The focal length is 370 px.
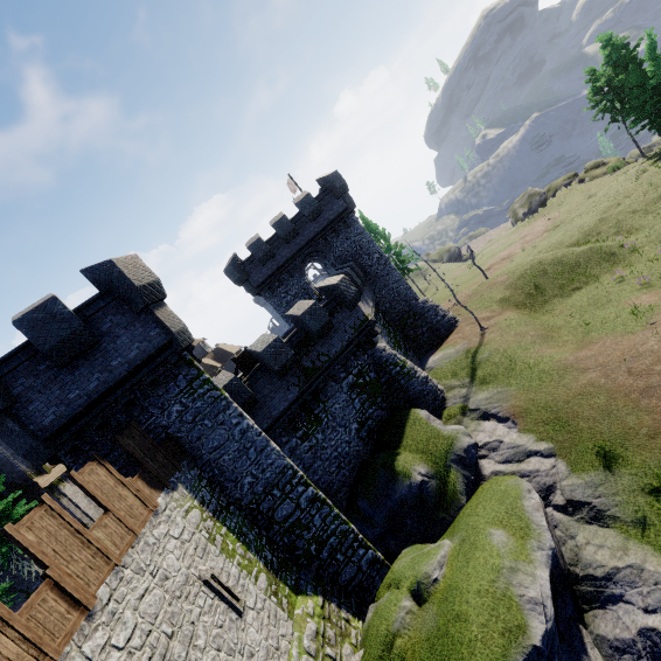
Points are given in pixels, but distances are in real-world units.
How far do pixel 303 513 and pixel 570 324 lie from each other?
19062 mm

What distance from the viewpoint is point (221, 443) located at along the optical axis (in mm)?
13273

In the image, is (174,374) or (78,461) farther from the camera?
(174,374)

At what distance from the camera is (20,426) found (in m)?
10.5

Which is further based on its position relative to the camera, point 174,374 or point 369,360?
point 369,360

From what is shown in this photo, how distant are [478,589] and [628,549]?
5.05 m

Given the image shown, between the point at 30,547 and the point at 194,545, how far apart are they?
4283mm

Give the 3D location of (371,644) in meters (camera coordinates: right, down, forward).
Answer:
(1.25, 9.61, 11.10)

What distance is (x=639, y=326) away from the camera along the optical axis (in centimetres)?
1770

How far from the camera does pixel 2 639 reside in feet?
18.1

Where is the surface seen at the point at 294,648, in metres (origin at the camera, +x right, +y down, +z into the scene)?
(-1.02, 9.07, 10.28)

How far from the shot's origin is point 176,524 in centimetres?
1008

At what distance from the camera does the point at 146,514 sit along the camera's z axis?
31.0 feet

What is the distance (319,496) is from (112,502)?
25.4 ft

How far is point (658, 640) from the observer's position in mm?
9331

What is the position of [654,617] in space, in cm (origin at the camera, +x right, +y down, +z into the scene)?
(846, 751, 967)

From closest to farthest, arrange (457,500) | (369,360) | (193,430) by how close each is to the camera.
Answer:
(193,430), (457,500), (369,360)

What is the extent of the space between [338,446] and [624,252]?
23342mm

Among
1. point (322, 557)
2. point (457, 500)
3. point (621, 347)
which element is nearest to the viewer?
point (322, 557)

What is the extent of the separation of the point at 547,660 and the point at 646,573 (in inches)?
164

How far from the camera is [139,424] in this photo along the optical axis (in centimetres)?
1228

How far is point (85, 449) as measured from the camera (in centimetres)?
1151

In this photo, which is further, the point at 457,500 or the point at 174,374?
the point at 457,500
